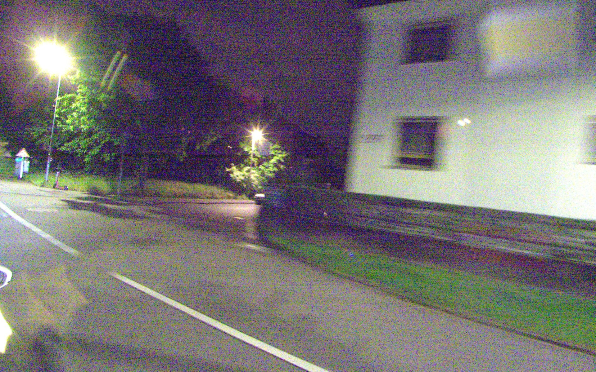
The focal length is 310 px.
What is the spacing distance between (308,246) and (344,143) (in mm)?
12879

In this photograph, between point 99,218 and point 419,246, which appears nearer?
point 419,246

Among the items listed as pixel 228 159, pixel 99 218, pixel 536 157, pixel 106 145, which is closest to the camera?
pixel 536 157

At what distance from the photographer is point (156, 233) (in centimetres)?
836

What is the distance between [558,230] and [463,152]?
9.40 ft

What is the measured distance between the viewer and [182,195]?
74.6 ft

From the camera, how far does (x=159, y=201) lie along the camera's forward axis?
1924 cm

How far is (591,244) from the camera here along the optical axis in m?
5.77

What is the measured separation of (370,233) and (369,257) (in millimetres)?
587

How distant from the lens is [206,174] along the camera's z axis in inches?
1392

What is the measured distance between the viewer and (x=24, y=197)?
1441 centimetres

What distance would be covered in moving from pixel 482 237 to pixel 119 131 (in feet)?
78.4

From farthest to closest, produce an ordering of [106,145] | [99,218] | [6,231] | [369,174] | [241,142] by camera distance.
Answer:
[241,142]
[106,145]
[99,218]
[369,174]
[6,231]

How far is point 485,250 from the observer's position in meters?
6.42

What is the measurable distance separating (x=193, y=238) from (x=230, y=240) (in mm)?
976

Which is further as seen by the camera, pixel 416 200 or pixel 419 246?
pixel 416 200

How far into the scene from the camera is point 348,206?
26.4 feet

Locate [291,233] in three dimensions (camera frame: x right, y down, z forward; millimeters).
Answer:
(-240, 1079, 8808)

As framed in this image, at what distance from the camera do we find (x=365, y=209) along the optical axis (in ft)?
25.6

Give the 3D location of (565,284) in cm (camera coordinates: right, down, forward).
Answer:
(504, 164, 580)

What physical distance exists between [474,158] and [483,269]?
296 centimetres

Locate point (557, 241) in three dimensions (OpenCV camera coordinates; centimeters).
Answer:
(504, 88, 597)

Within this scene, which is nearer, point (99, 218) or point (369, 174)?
point (369, 174)
